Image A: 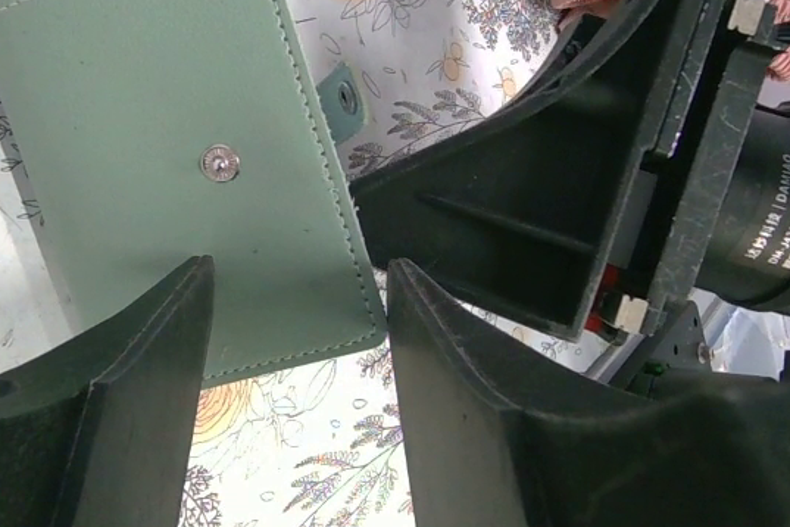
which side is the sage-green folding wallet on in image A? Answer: Left.
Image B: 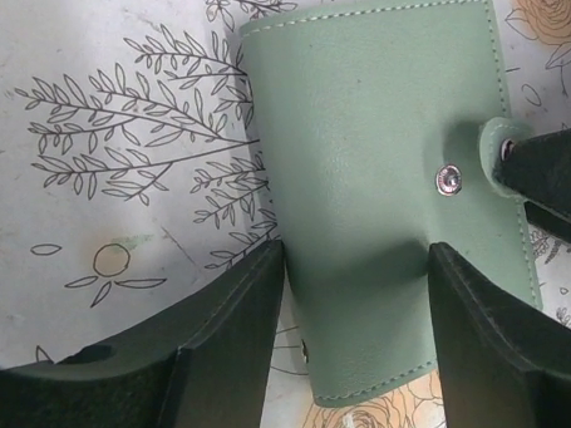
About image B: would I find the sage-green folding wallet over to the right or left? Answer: Right.
